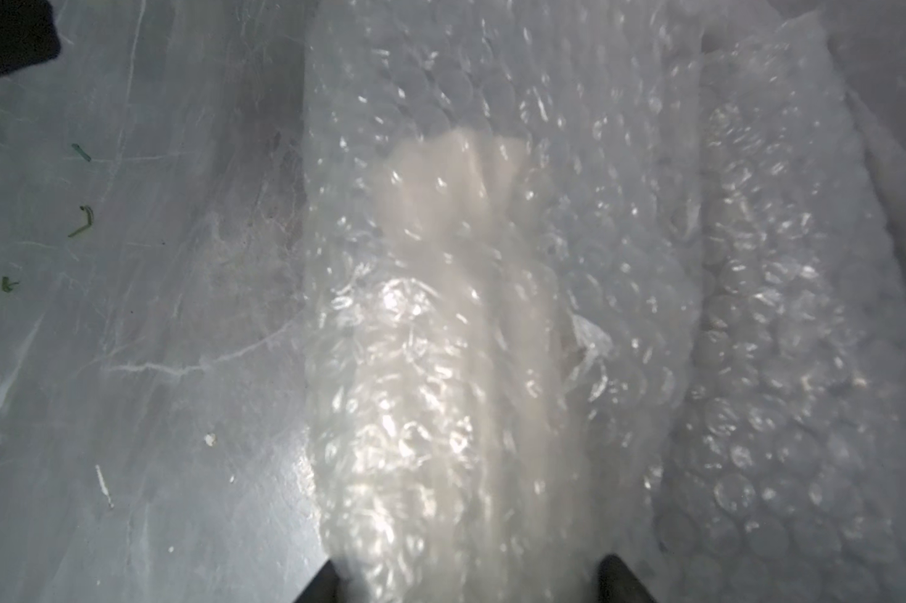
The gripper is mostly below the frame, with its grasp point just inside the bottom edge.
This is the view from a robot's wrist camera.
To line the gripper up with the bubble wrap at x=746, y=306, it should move 8.5 cm right and 4.3 cm up.
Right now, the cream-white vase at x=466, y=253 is 6.9 cm from the gripper tips.
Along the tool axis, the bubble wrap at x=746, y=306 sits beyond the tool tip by 5.3 cm.
